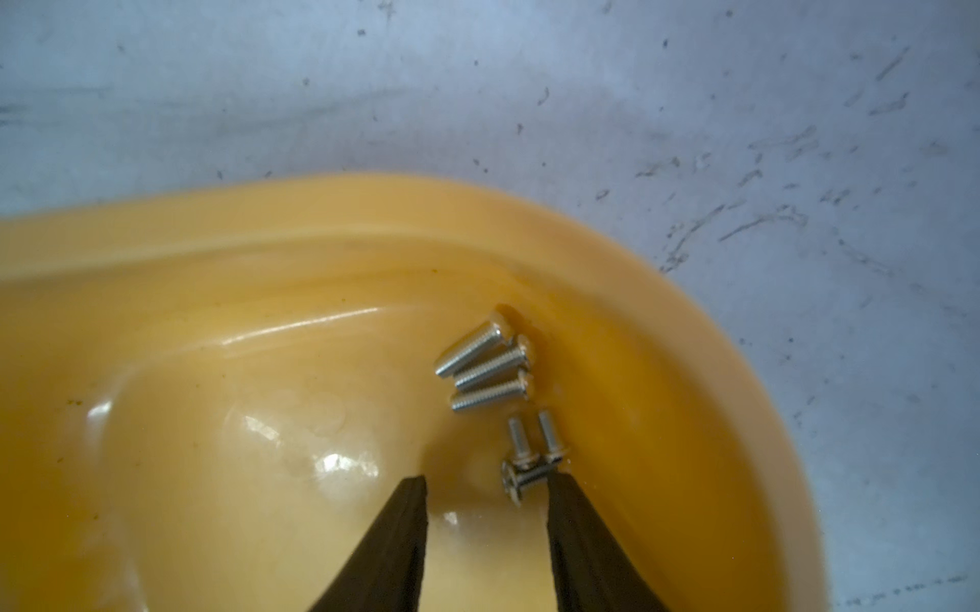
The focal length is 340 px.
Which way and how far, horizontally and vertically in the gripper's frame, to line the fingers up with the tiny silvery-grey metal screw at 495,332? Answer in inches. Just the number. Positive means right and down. (0.1, -1.5)
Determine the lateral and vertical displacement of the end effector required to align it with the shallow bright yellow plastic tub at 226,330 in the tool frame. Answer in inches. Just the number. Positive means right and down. (-2.8, -1.5)
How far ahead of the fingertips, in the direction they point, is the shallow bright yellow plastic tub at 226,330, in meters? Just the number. 0.018
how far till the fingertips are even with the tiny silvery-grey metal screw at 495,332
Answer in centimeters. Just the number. 1.9
